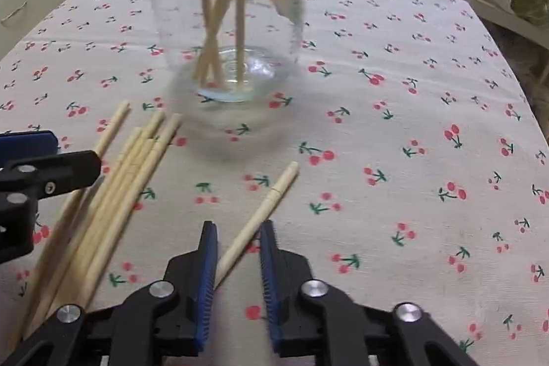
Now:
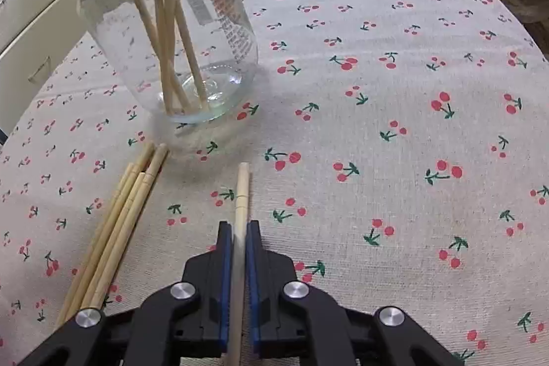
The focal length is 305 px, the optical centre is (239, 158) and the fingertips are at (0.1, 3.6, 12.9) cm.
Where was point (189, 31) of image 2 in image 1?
[245, 8]
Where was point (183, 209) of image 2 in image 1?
[213, 189]
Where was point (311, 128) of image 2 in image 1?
[343, 131]
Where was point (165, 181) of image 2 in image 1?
[189, 155]
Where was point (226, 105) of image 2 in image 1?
[256, 90]
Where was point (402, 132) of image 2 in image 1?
[421, 152]
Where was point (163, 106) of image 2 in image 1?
[194, 76]
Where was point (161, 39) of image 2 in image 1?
[217, 8]
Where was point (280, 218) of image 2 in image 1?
[317, 210]
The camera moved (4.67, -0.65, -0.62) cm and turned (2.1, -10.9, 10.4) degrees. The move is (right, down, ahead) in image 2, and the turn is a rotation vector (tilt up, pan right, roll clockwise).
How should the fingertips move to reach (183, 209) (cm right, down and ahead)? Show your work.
In image 1: (213, 189)
Lens distortion: small
With the camera's turn undone = (213, 189) rotated by (-2.1, 10.9, -10.4) degrees = (278, 199)
Parallax in x = 278 - 183 = 95 px
Pixels from centre = 278 - 239 = 39 px
Depth = (focal length * move right - pixels from centre * move ahead) / parallax = (305 * 4.67 - 39 * (-0.62)) / 95 = (1424.35 - (-24.18)) / 95 = 1448.53 / 95 = 15.2 cm
Right of the camera = (x - centre x) * depth / focal length = (183 - 239) * 15.2 / 305 = -2.8 cm
Down from the camera = (y - centre y) * depth / focal length = (209 - 158) * 15.2 / 305 = 2.5 cm
Offset = (right, down, depth) - fingertips = (-2.8, 2.5, 15.2) - (0.1, 3.6, 12.9) = (-2.9, -1.1, 2.3) cm
Between the fingers? no
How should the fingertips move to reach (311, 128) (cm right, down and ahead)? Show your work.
In image 1: (343, 131)
Lens distortion: small
With the camera's turn undone = (343, 131) rotated by (-2.1, 10.9, -10.4) degrees = (406, 115)
Parallax in x = 406 - 311 = 95 px
Pixels from centre = 406 - 239 = 167 px
Depth = (focal length * move right - pixels from centre * move ahead) / parallax = (305 * 4.67 - 167 * (-0.62)) / 95 = (1424.35 - (-103.54)) / 95 = 1527.89 / 95 = 16.1 cm
Right of the camera = (x - centre x) * depth / focal length = (311 - 239) * 16.1 / 305 = 3.8 cm
Down from the camera = (y - centre y) * depth / focal length = (128 - 158) * 16.1 / 305 = -1.6 cm
Offset = (right, down, depth) - fingertips = (3.8, -1.6, 16.1) - (0.1, 3.6, 12.9) = (3.7, -5.2, 3.2) cm
Between the fingers? no
